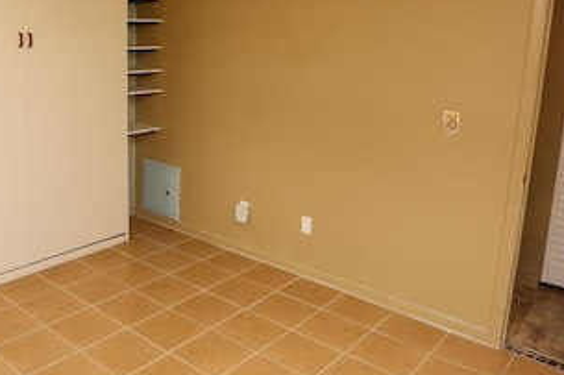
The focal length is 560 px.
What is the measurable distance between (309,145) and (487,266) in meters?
1.15

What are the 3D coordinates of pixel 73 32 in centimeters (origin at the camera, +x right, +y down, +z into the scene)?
(-129, -96, 325)

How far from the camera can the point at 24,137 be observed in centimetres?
316

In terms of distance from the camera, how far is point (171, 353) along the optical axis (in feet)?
9.29

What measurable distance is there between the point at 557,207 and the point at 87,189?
3.00 meters

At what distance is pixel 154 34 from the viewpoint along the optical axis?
4131 mm

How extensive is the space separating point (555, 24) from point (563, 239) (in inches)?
52.7

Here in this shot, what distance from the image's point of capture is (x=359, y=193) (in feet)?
11.3

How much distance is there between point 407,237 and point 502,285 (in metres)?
0.50

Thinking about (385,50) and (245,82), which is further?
(245,82)

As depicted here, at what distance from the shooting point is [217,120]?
3.96m

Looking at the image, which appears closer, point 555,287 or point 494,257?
point 494,257

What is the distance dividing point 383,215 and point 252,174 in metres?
0.93

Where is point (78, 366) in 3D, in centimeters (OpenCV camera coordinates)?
(-96, 84, 264)

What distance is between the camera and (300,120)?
3.58 metres

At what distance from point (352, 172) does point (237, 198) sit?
914 mm

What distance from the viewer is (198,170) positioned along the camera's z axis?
4.15 m

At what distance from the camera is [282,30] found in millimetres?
3510

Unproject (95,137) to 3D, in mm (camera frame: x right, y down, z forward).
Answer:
(-1242, -328, 3590)

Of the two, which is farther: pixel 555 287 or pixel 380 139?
pixel 555 287

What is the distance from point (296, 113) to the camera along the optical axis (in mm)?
3577
